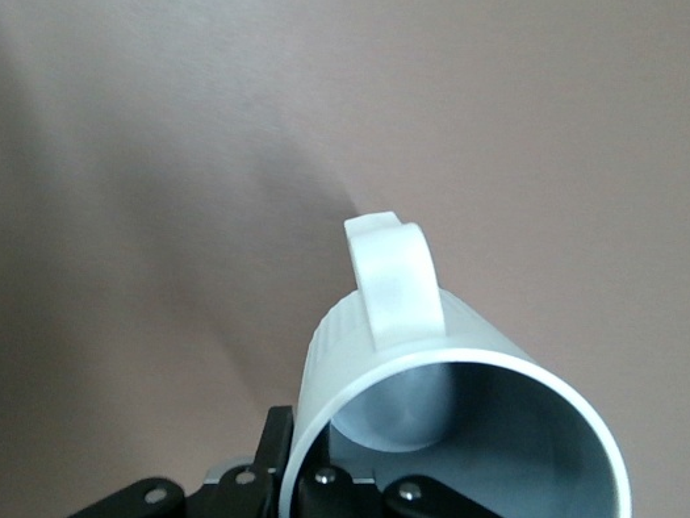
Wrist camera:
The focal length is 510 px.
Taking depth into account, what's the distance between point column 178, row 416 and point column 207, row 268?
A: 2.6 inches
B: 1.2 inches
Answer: A
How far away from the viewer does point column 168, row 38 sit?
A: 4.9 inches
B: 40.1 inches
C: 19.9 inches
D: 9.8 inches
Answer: D
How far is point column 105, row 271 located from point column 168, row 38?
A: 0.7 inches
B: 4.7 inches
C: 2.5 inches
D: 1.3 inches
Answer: B
